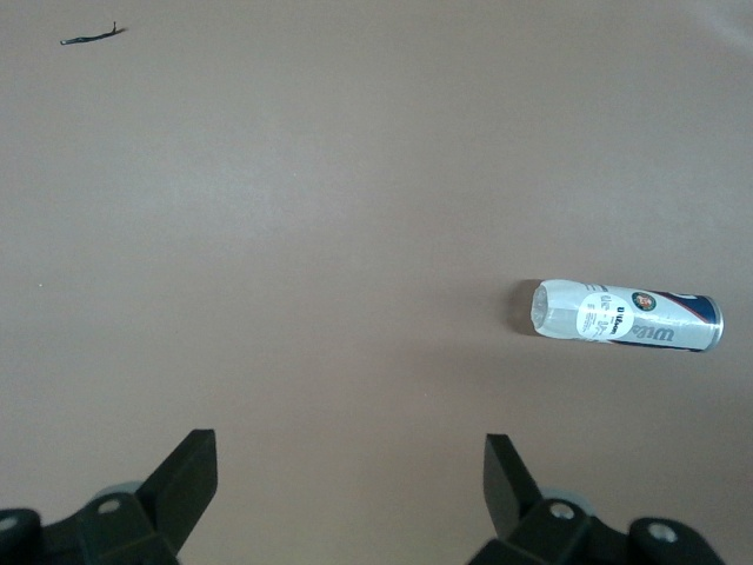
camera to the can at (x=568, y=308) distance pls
21.8 inches

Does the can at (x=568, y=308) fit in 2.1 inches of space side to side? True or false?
False

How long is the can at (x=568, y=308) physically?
8.9 inches

